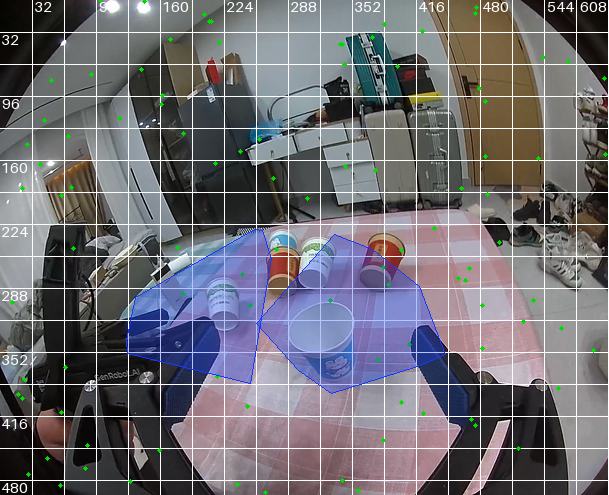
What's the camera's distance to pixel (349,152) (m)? 1.58 metres
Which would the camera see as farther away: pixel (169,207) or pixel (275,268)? pixel (169,207)
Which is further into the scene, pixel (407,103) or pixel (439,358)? pixel (407,103)
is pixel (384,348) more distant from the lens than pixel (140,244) no
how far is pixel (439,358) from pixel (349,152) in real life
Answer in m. 1.74 metres
